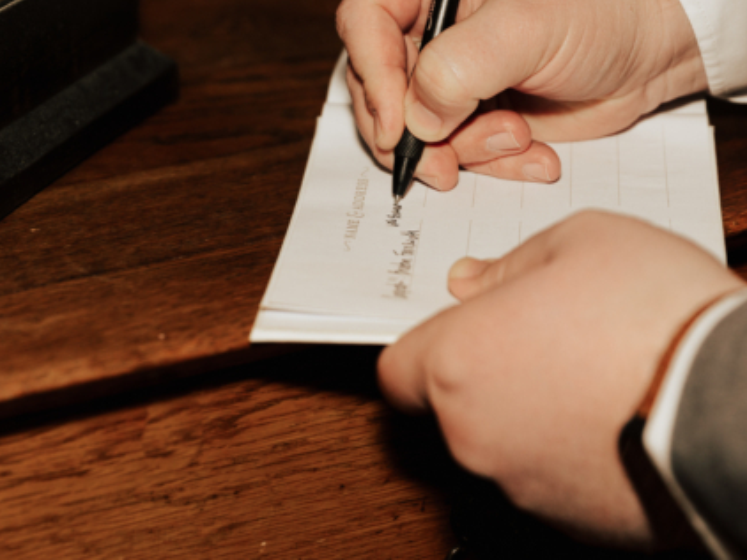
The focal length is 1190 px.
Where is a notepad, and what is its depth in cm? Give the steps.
Location: (478, 218)
Opposite edges: (273, 272), (712, 158)
Span in pixels = sqrt((712 - 273)**2 + (272 - 158)**2) = 454 px
Real span ~ 13.7 cm
Distance = focal length * real span / span in pixels = 1190 * 13.7 / 454 = 35.9 cm
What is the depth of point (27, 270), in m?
0.343
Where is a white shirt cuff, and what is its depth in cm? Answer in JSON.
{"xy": [724, 9], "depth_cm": 42.0}
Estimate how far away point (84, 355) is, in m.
0.314
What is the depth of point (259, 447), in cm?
35.1
